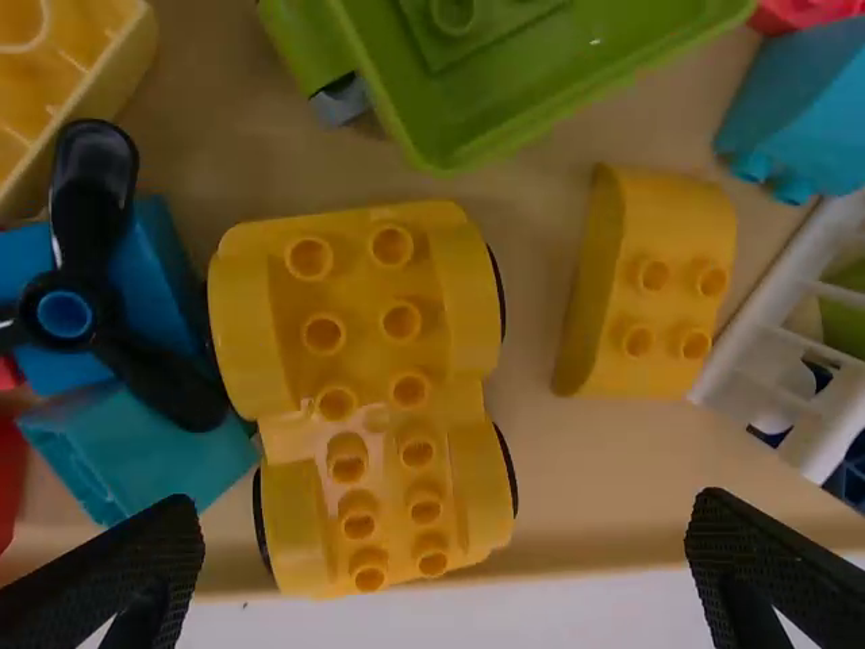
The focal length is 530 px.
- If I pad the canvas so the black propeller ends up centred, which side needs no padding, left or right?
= right
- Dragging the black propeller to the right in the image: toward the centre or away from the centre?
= toward the centre
